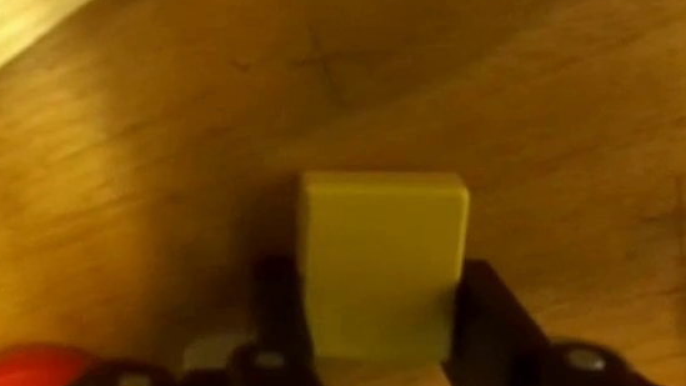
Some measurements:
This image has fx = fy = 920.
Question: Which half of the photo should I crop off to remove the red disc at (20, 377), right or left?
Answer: left

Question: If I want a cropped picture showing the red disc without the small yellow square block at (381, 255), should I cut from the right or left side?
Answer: right

